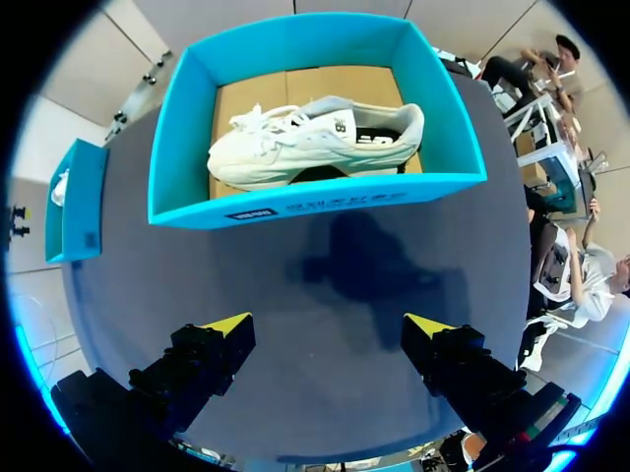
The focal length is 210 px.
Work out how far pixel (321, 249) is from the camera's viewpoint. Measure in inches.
approx. 12.0 inches
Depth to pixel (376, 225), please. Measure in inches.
approx. 12.0 inches
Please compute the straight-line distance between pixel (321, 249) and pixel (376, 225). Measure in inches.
approx. 3.5 inches
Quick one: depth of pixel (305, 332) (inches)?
approx. 12.0 inches
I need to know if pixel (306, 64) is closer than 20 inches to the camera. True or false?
true
